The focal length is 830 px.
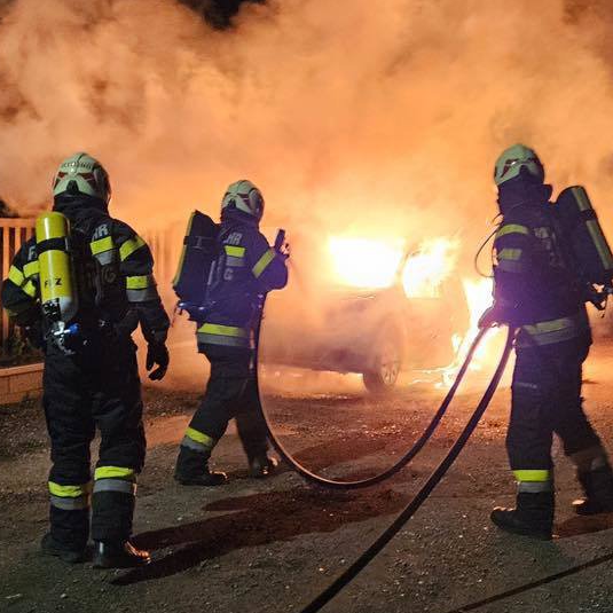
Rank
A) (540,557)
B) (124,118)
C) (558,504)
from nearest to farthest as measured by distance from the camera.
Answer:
1. (540,557)
2. (558,504)
3. (124,118)

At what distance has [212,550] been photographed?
4356 mm

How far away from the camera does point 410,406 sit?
26.8 ft

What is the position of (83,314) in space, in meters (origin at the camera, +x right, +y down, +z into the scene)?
(-1.10, 0.04, 4.10)

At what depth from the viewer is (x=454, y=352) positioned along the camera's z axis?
9775 millimetres

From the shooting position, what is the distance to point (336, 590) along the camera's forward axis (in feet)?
11.9

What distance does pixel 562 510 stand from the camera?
16.6ft

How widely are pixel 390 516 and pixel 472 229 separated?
21.3 feet

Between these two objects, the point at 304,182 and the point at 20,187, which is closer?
the point at 20,187

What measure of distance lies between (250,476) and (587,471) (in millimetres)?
2195

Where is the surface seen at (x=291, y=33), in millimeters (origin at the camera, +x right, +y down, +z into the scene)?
(-151, -2764, 8256)

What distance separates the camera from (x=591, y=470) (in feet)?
16.0

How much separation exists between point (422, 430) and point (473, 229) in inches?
171

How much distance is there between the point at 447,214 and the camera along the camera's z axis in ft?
34.2

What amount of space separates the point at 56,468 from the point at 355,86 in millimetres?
6030

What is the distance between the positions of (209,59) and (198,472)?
169 inches

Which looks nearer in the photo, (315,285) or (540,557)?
(540,557)

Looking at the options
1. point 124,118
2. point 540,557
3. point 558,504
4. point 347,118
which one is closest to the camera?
point 540,557

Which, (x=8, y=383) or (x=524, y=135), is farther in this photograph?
(x=524, y=135)

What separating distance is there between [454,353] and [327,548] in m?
5.68

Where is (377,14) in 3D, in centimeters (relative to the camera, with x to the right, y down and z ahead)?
(74, -304, 846)

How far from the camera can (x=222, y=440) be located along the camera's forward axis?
6.80 meters

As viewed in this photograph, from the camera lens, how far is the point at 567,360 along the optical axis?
473cm
